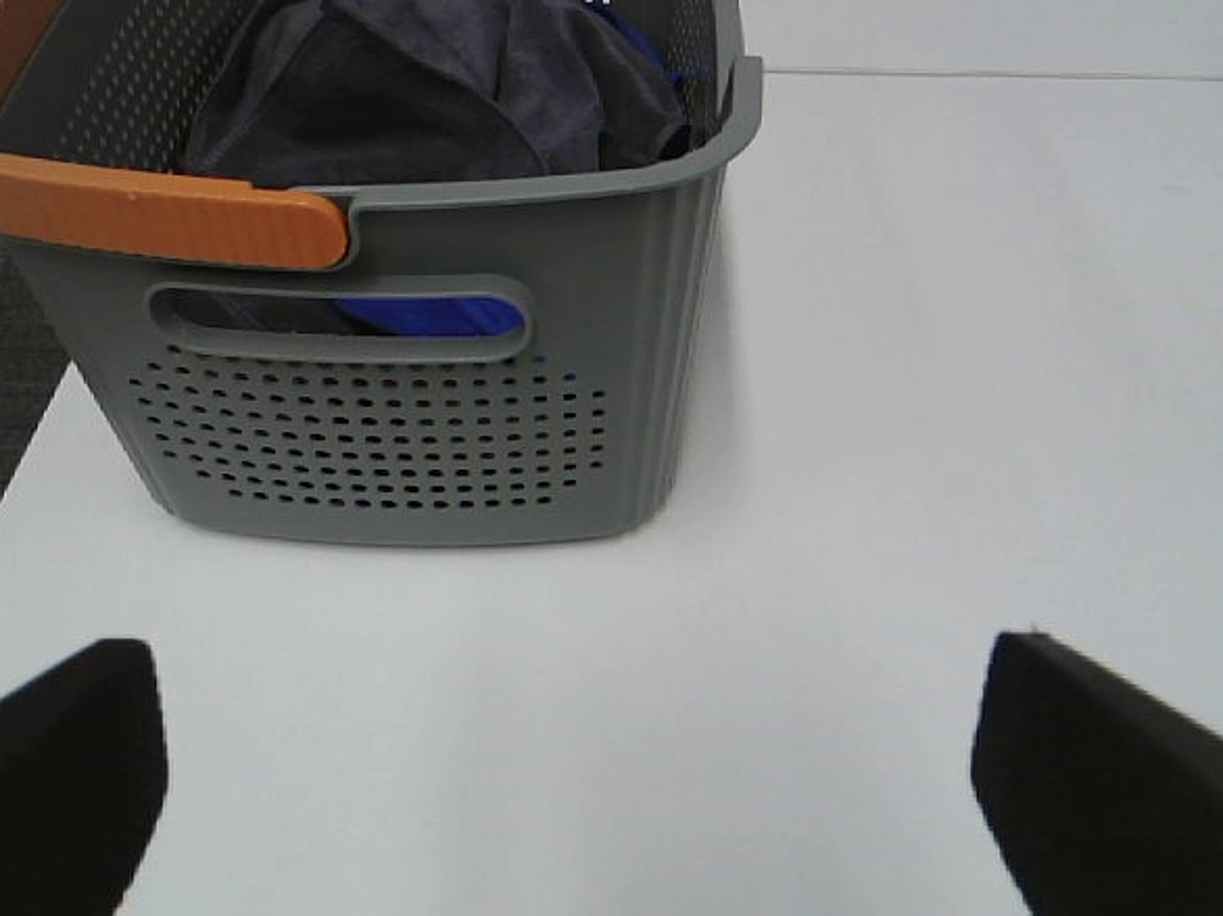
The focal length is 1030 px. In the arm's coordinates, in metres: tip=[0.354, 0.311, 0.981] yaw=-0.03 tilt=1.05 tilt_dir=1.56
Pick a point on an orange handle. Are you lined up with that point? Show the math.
Orange handle: pixel (117, 193)
Spot straight below the gripper: below the picture
Gap right in the picture ≈ -0.123 m
Gap up in the picture ≈ 0.179 m
Picture right, in the arm's axes = (cos(yaw), sin(yaw)) = (cos(-0.03), sin(-0.03)) = (1.000, -0.030)
Picture up, in the arm's axes = (-sin(yaw), cos(yaw)) = (0.030, 1.000)
Move = gap right × picture right + gap up × picture up = -0.123 × (1.000, -0.030) + 0.179 × (0.030, 1.000) = (-0.118, 0.183) m
New position = tip + move = (0.354, 0.311) + (-0.118, 0.183) = (0.236, 0.494) m
Length of the move = √((-0.118)² + 0.183²) = 0.218 m
Lined up (within 0.02 m)? 0.218 ≥ 0.02, so no
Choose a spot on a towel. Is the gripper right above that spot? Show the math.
Towel: pixel (410, 86)
Spot straight below the gripper: below the picture
Gap right in the picture ≈ -0.071 m
Gap up in the picture ≈ 0.356 m
Picture right, in the arm's axes = (cos(yaw), sin(yaw)) = (cos(-0.03), sin(-0.03)) = (1.000, -0.030)
Picture up, in the arm's axes = (-sin(yaw), cos(yaw)) = (0.030, 1.000)
Move = gap right × picture right + gap up × picture up = -0.071 × (1.000, -0.030) + 0.356 × (0.030, 1.000) = (-0.060, 0.358) m
New position = tip + move = (0.354, 0.311) + (-0.060, 0.358) = (0.294, 0.669) m
Length of the move = √((-0.060)² + 0.358²) = 0.363 m
Lined up (within 0.02 m)? 0.363 ≥ 0.02, so no
